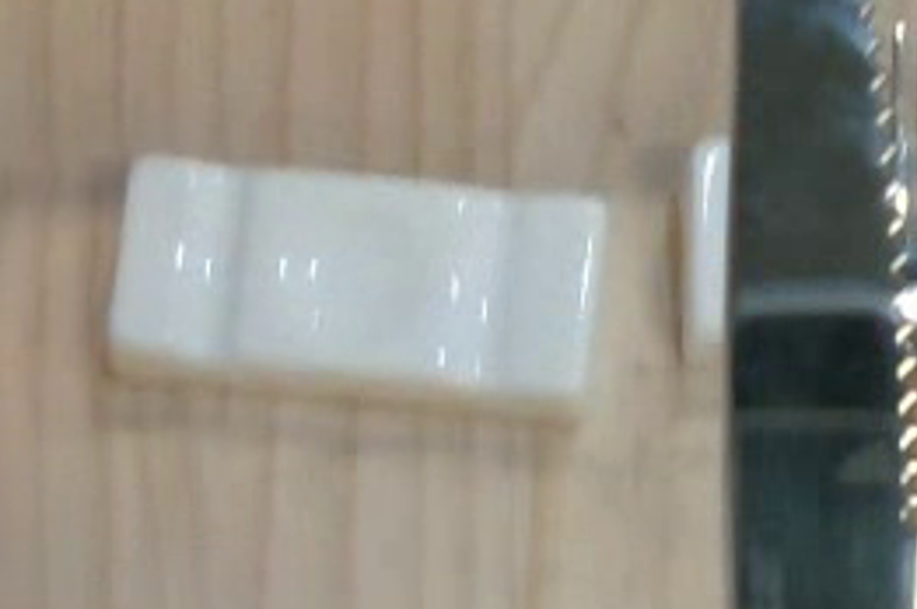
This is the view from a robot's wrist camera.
> The white block at [292, 278] — real length? [centimetres] Just the number.
10.2
> What's the minimum gripper opening that fits around the white block at [292, 278]? [centimetres] Just the number.
4.6
> For this photo, is the white block at [292, 278] or the knife at [827, 586] closer to the camera?
knife
